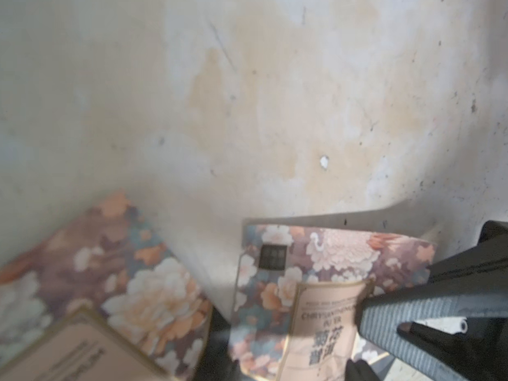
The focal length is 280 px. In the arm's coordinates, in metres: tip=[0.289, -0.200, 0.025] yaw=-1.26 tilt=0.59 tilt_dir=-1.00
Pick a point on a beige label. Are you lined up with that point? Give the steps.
Beige label: pixel (318, 349)
Where the gripper would land: (276, 354)
Error right in the picture: about 0.018 m
Error up in the picture: about -0.006 m
Picture right, in the arm's axes = (cos(yaw), sin(yaw)) = (cos(-1.26), sin(-1.26)) = (0.306, -0.952)
Picture up, in the arm's axes = (-sin(yaw), cos(yaw)) = (0.952, 0.306)
Move = error right * picture right + error up * picture up = 0.018 * (0.306, -0.952) + (-0.006) * (0.952, 0.306) = (0.000, -0.019) m
Target = tip + move = (0.289, -0.200) + (0.000, -0.019) = (0.289, -0.219) m
Length of the move = sqrt(0.000^2 + (-0.019)^2) = 0.019 m
Lined up (within 0.02 m)? 0.019 < 0.02, so yes
